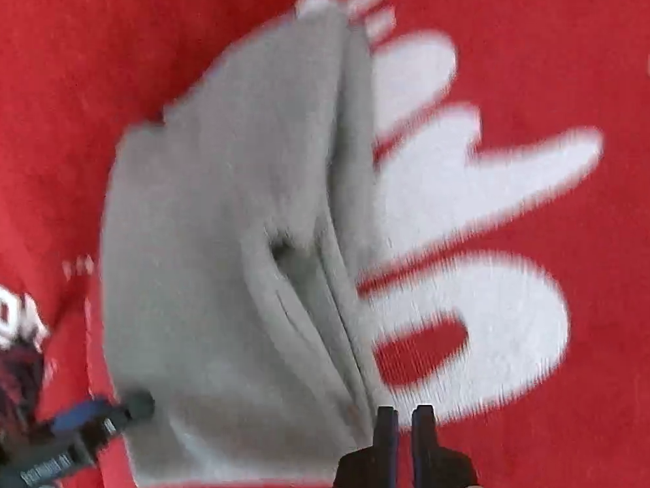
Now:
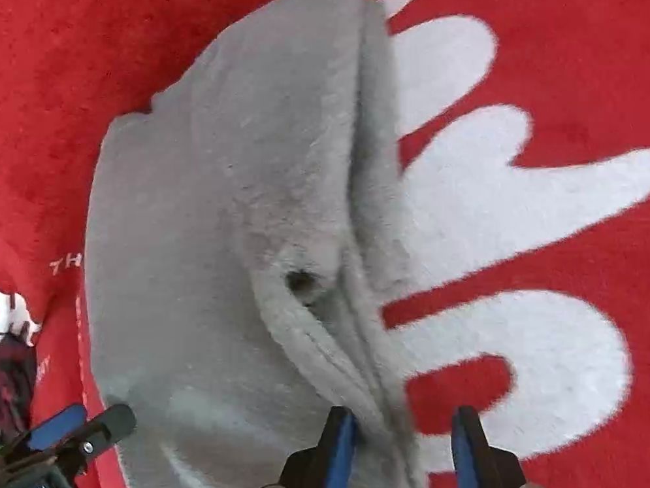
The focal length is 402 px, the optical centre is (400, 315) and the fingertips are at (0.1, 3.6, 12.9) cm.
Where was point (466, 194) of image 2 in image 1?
[428, 182]
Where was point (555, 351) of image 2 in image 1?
[504, 311]
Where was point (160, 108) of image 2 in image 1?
[170, 120]
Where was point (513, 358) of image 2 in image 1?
[467, 317]
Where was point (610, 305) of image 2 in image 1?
[553, 269]
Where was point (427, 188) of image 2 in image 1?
[396, 178]
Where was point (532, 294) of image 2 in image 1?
[483, 261]
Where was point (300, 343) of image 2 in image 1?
[276, 311]
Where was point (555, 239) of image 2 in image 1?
[504, 213]
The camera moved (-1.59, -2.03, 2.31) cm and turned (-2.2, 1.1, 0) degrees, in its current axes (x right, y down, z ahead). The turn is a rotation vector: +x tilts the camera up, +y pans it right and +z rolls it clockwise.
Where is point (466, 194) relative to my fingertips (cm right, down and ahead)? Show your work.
In image 1: (428, 182)
Lens distortion: small
With the camera's turn undone = (428, 182) rotated by (2.2, -1.1, 0) degrees = (421, 165)
Disparity in x = 421 − 466 = -45 px
Pixels from centre = 421 − 400 = 21 px
Depth = (focal length × move right − pixels from centre × move ahead) ÷ disparity = (402 × (-1.59) − 21 × 2.31) ÷ (-45) = (-639.18 − 48.51) ÷ (-45) = -687.69 ÷ (-45) = 15.3 cm
Right of the camera ≈ 2.6 cm
Down from the camera ≈ -4.8 cm
Offset = (right, down, depth) − fingertips = (2.6, -4.8, 15.3) − (0.1, 3.6, 12.9) = (2.5, -8.4, 2.4) cm
Would the fingertips close on that exact spot? no
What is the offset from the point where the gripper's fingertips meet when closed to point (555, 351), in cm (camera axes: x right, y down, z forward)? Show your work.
In image 1: (504, 311)
Lens distortion: too large to triangulate
Depth ≈ 13.1 cm
Right of the camera ≈ 5.4 cm
Down from the camera ≈ 1.3 cm
Offset = (right, down, depth) − fingertips = (5.4, 1.3, 13.1) − (0.1, 3.6, 12.9) = (5.3, -2.3, 0.2) cm
Would the fingertips close on that exact spot? no
